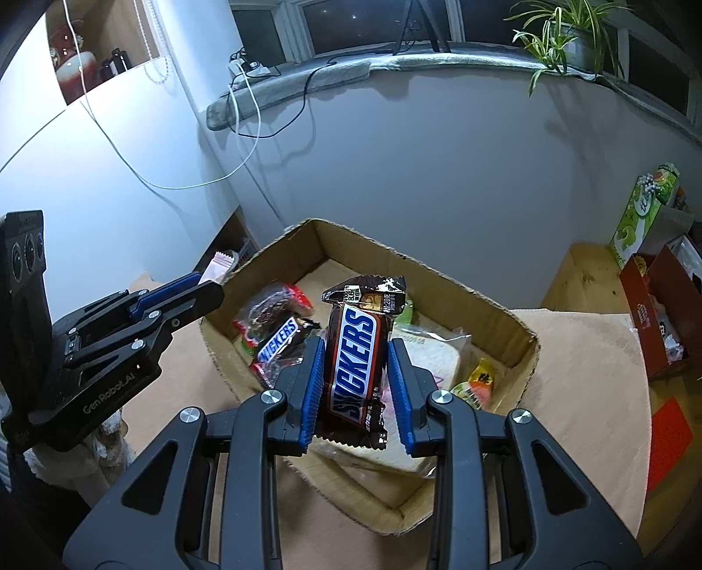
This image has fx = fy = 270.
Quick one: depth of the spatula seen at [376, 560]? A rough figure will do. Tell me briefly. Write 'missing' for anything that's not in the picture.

missing

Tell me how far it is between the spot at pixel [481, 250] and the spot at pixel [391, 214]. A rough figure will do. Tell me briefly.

Straight line: 27 cm.

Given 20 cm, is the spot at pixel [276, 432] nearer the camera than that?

yes

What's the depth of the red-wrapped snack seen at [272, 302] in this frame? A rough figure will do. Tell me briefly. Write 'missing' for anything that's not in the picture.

Approximately 26 cm.

